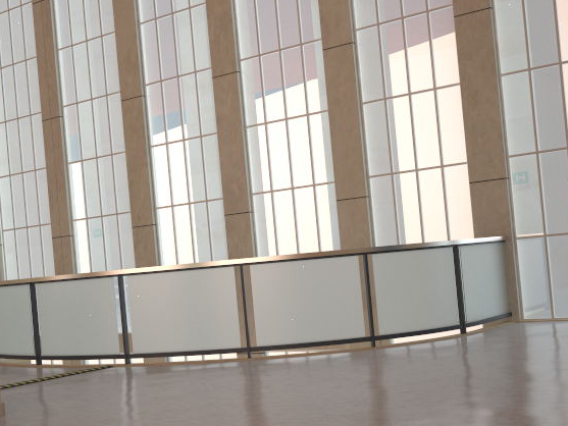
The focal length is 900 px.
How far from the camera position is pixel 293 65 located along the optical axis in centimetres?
2173

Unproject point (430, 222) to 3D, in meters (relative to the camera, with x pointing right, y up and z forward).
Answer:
(3.18, -0.22, 19.71)

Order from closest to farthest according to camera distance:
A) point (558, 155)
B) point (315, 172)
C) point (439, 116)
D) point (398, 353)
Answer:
1. point (398, 353)
2. point (558, 155)
3. point (439, 116)
4. point (315, 172)

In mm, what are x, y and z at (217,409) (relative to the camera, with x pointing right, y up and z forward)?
(-780, -2307, 10502)

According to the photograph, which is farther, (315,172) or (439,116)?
(315,172)

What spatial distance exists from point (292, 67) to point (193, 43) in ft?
10.5

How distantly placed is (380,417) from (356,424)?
0.38m

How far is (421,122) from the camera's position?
19838mm

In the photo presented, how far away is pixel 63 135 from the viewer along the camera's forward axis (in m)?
26.3

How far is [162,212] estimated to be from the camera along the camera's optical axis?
79.4 ft

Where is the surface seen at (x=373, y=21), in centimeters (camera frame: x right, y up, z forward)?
(200, 427, 2049)

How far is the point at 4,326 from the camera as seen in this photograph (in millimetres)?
18716

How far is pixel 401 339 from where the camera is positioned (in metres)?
20.1

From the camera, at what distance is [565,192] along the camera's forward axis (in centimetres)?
1807

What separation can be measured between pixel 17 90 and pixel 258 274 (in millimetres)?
14891

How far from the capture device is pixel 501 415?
873 centimetres

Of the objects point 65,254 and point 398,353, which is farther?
point 65,254

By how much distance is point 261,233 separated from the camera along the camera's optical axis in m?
22.3

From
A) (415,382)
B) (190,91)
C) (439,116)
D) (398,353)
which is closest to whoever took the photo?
(415,382)

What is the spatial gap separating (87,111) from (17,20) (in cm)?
422

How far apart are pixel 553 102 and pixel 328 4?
18.8ft

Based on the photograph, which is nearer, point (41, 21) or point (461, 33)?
point (461, 33)

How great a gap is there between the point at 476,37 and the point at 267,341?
26.1 ft
